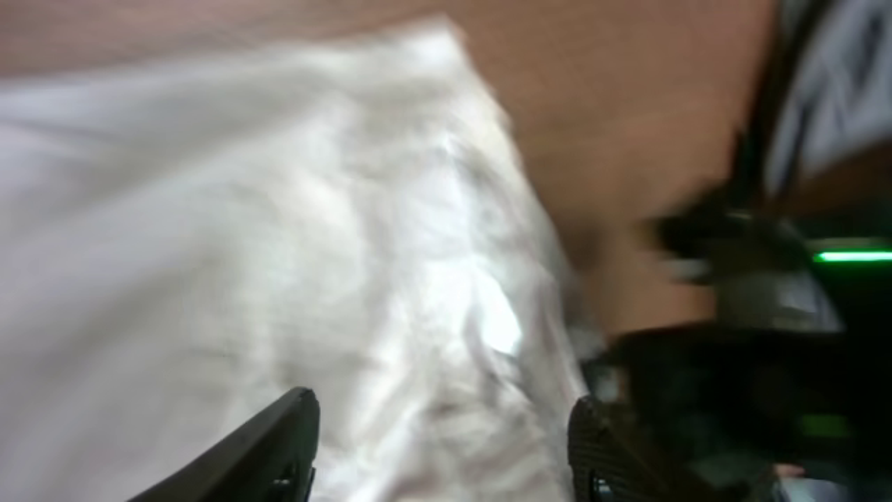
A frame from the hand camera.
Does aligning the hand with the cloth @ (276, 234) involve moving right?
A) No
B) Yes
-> A
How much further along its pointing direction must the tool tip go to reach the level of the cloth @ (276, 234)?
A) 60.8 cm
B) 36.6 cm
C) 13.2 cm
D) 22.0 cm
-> C
